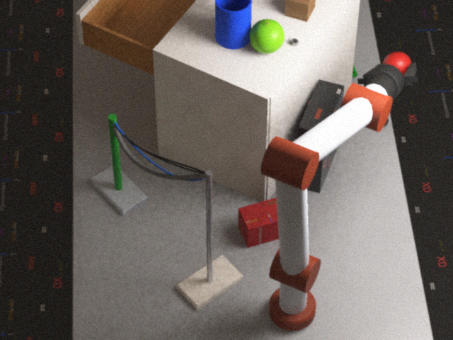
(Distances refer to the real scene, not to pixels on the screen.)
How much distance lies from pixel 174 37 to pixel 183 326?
631 mm

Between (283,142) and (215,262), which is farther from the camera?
(215,262)

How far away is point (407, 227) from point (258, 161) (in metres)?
0.375

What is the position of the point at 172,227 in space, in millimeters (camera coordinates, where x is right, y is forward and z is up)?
(-123, 3185, -131)

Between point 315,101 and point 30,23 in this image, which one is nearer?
point 315,101

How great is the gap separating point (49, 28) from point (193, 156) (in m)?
1.453

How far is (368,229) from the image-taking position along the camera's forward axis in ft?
10.445

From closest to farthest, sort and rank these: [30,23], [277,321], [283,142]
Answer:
[283,142] → [277,321] → [30,23]

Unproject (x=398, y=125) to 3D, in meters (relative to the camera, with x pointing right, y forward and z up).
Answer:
(0.526, 4.286, 0.137)

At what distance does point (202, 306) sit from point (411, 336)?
1.491ft

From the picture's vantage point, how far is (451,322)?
382.7cm

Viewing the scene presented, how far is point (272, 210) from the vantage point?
10.267ft

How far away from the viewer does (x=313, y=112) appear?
3.128m

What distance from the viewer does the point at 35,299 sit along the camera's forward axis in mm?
3874

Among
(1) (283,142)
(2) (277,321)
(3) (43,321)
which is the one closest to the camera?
(1) (283,142)

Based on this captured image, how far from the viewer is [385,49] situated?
14.731 ft

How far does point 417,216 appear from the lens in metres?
4.061

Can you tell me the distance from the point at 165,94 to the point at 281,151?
654 millimetres

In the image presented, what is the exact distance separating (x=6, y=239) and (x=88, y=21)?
1.051 m

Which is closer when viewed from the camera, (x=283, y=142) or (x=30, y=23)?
(x=283, y=142)

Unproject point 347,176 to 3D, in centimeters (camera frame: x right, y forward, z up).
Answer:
(28.4, 328.2, -1.6)

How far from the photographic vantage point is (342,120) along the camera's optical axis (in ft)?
8.880

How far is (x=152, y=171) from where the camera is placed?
301.7cm
